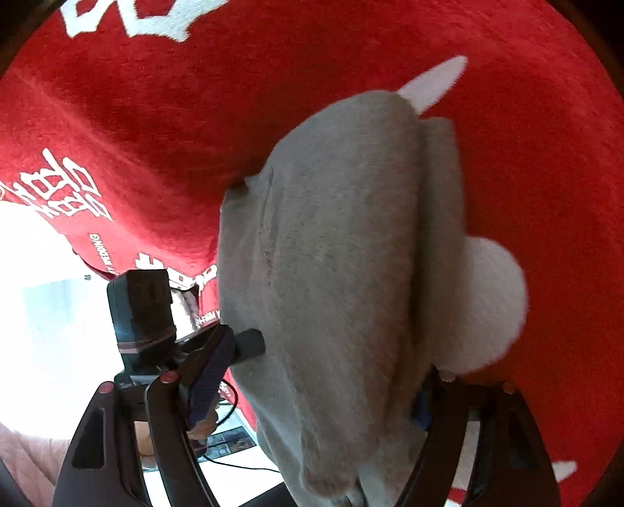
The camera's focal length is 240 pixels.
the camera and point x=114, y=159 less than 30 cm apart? yes
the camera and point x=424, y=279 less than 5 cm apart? no
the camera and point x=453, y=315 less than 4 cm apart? no
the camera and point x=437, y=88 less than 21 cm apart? yes
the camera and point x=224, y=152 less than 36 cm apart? yes
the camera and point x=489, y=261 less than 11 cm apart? yes
